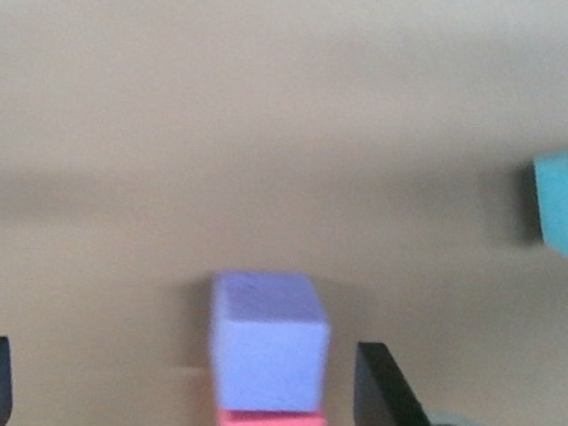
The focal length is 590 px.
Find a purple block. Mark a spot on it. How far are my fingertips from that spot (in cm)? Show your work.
Where the fingertips would meet: pixel (184, 371), depth: about 16.4 cm
Purple block: pixel (268, 328), depth: about 32.9 cm
Ahead = object depth - fingertip depth = 32.9 - 16.4 = 16.5 cm
Right of the fingertips: about 3.7 cm
Down from the fingertips: about 3.8 cm
Distance = sqrt(ahead^2 + right^2 + down^2) = sqrt(16.5^2 + 3.7^2 + 3.8^2) = 17.3 cm
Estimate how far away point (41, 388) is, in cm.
39.6
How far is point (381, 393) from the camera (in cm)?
12.6
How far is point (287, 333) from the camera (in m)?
0.331
